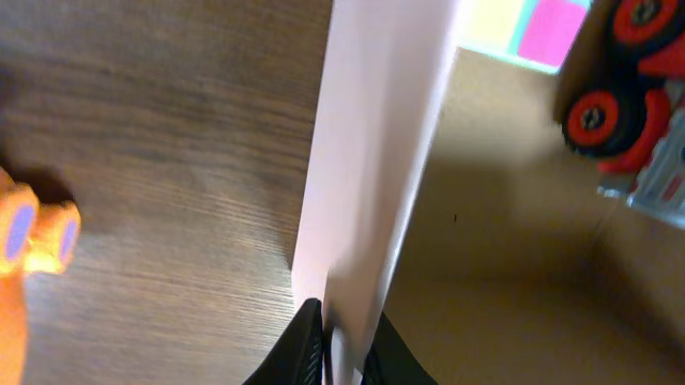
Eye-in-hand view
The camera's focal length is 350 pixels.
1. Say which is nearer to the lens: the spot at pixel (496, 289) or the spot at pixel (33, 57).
spot at pixel (33, 57)
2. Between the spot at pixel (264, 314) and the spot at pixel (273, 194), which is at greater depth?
spot at pixel (264, 314)
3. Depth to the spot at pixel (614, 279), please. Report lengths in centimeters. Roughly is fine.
19
